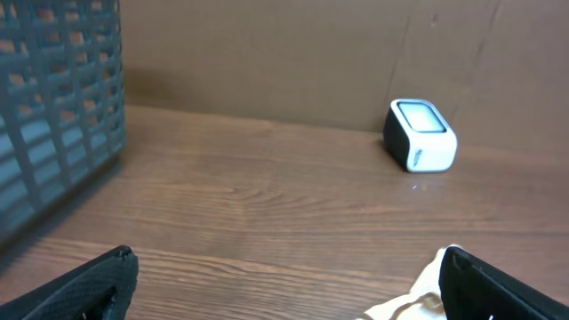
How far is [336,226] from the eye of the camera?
35.6 cm

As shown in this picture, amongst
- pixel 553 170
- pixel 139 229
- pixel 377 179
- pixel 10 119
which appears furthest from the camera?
pixel 553 170

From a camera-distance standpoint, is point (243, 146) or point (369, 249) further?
point (243, 146)

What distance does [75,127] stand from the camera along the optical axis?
29.5 cm

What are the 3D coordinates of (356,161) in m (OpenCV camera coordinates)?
(0.124, 0.001, 0.503)

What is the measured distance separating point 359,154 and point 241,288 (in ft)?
1.11

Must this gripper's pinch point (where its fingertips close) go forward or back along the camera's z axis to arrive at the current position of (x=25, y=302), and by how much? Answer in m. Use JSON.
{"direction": "back", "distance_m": 0.036}

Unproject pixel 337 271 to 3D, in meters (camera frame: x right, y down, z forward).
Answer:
(0.053, 0.114, 0.297)

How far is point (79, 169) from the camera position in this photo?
1.031ft

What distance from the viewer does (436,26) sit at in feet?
1.69

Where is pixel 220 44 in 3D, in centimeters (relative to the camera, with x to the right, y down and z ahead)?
(-12.7, -22.9, 56.4)

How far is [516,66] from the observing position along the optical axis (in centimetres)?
53.7

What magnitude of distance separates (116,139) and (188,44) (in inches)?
11.22

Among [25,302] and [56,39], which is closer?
[25,302]

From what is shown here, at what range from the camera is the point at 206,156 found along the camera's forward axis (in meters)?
0.47

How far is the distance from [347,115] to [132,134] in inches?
16.47

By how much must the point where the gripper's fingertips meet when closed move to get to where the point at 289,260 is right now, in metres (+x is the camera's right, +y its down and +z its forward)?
(0.005, 0.071, 0.208)

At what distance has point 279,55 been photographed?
0.56 metres

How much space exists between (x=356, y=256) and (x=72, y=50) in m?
0.35

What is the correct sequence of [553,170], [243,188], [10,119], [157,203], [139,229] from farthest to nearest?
[553,170] > [243,188] > [157,203] > [139,229] > [10,119]

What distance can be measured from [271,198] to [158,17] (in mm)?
427

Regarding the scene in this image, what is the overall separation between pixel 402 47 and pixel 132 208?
0.52 meters

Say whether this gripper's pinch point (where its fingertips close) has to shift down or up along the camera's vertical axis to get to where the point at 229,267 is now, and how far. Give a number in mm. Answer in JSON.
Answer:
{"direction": "down", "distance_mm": 73}

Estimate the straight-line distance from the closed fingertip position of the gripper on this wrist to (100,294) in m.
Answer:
0.05

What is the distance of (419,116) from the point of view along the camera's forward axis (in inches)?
19.76

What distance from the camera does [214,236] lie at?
1.056 feet

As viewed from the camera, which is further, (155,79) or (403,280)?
(155,79)
